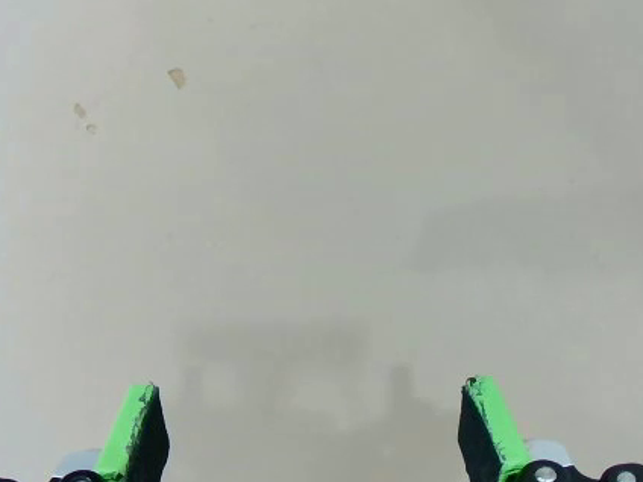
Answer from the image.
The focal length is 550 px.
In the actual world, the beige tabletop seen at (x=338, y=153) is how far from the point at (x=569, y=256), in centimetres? approx. 12.1 cm
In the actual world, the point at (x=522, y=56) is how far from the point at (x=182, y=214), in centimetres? approx. 18.8 cm
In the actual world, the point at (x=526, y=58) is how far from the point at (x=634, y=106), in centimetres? approx. 6.3 cm
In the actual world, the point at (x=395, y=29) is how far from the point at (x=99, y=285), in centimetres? approx. 20.0 cm
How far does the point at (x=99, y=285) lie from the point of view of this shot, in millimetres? approx. 266 mm
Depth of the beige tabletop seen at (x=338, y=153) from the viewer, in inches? approx. 10.2 in
